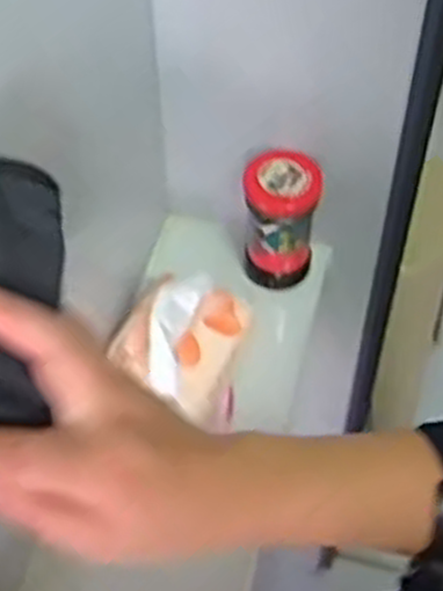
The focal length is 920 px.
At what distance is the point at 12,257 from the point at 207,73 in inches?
16.23

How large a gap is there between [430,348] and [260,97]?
3.778ft

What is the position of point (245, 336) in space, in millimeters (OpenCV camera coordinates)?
(19, 32, 722)

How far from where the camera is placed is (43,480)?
0.352 metres

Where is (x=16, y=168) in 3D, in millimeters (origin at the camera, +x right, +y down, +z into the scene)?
(-86, -53, 379)

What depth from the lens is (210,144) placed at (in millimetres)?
780

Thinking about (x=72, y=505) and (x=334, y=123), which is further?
(x=334, y=123)

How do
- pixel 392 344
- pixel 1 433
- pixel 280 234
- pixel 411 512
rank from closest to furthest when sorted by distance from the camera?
1. pixel 1 433
2. pixel 411 512
3. pixel 280 234
4. pixel 392 344

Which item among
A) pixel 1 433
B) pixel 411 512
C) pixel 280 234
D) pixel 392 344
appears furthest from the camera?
pixel 392 344

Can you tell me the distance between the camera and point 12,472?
34.6 centimetres

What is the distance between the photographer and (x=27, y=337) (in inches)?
13.61

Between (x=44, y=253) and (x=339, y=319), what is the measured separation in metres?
0.587

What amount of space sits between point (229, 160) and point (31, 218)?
1.443 feet

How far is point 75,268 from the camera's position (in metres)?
0.794

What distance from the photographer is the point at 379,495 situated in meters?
0.412

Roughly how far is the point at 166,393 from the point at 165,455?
0.302 metres

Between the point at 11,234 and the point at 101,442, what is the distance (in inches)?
3.52

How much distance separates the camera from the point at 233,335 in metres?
0.722

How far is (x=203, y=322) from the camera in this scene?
0.729 meters

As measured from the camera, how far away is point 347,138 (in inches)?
30.14

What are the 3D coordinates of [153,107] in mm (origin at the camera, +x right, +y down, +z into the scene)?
(-56, -156, 747)

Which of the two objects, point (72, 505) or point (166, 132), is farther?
point (166, 132)

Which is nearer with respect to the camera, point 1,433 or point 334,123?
point 1,433
